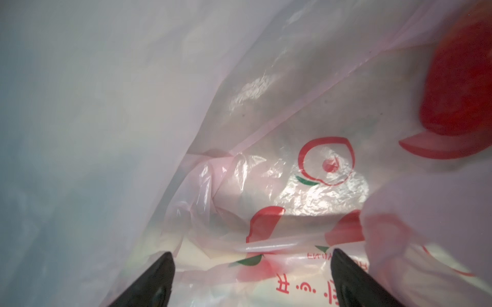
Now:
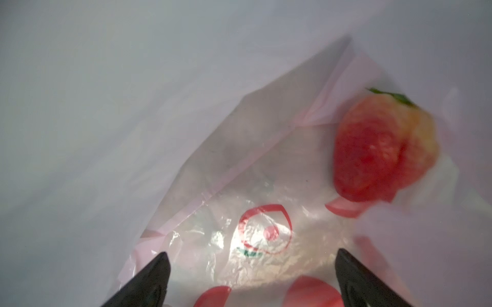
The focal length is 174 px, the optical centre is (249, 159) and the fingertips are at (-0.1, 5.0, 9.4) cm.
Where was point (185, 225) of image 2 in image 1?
[251, 150]
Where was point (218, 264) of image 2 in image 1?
[276, 188]
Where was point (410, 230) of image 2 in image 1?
out of view
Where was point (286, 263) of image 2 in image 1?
[342, 196]
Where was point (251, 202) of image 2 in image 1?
[315, 134]
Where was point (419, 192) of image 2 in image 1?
out of view
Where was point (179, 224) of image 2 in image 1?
[246, 148]
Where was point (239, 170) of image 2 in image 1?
[307, 101]
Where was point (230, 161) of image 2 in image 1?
[299, 92]
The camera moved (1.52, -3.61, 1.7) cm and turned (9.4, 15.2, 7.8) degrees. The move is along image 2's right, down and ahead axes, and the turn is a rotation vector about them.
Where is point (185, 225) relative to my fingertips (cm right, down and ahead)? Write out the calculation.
Match in image 1: (251, 150)
Lens distortion: small, but non-square pixels can throw off triangulation
Estimated depth ~ 17.1 cm
Right of the camera ~ -6.4 cm
Down from the camera ~ 6.0 cm
Offset = (right, down, depth) - fingertips = (-6.4, 6.0, 17.1) - (-0.1, 5.0, 9.4) = (-6.3, 1.0, 7.7) cm
Would closing now pinch that exact spot? no
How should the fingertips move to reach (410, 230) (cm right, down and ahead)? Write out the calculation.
Match in image 1: out of view, so can't triangulate
Estimated depth ~ 14.2 cm
Right of the camera ~ 13.2 cm
Down from the camera ~ 5.4 cm
Offset = (right, down, depth) - fingertips = (13.2, 5.4, 14.2) - (-0.1, 5.0, 9.4) = (13.3, 0.4, 4.8) cm
Would closing now pinch that exact spot? no
